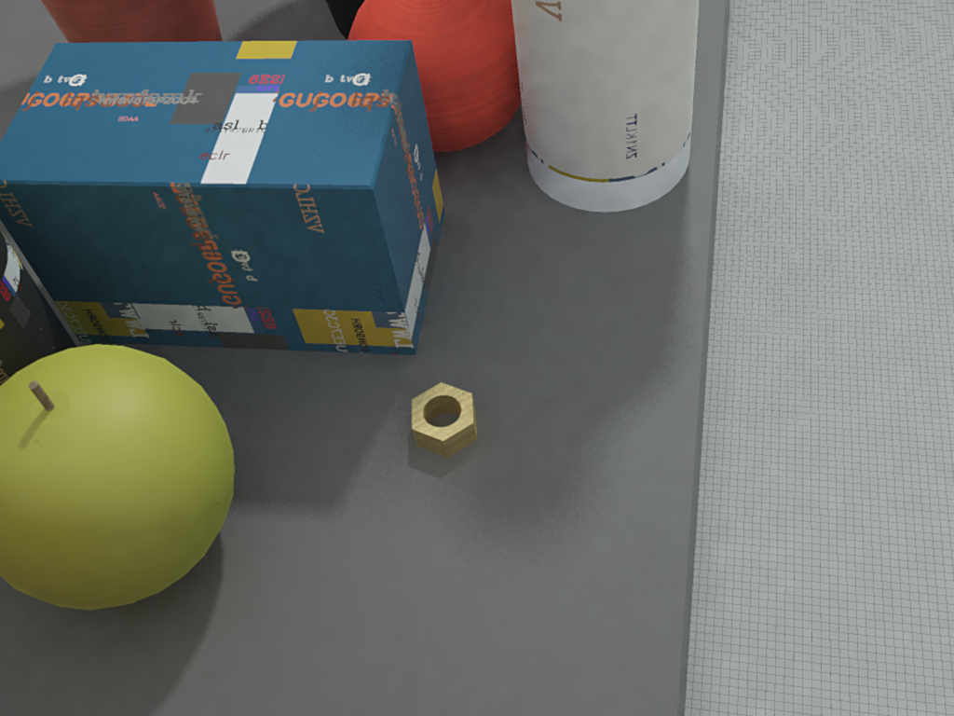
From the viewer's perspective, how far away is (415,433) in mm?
343

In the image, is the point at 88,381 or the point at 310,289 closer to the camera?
the point at 88,381

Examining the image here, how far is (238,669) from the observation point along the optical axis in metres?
0.31

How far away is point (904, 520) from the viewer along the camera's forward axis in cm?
107.5

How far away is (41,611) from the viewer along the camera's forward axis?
0.33 meters

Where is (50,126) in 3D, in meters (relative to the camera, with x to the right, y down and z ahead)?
(-0.132, -0.072, 0.341)

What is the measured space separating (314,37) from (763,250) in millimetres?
914

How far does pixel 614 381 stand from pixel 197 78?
0.16 metres

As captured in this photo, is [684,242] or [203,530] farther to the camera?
[684,242]

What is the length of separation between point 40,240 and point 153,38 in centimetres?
12.4

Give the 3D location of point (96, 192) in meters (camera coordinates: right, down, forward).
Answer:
(-0.113, -0.049, 0.326)

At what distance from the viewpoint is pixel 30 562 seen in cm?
28.4

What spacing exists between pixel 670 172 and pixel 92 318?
0.21 metres

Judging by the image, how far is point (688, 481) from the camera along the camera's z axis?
33.2 cm

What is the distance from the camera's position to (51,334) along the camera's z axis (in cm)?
33.9

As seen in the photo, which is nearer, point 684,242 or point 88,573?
point 88,573

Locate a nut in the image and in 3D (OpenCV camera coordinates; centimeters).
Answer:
(436, 406), at (-1.3, 1.6, 35.3)

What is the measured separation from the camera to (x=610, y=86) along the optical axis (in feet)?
1.17
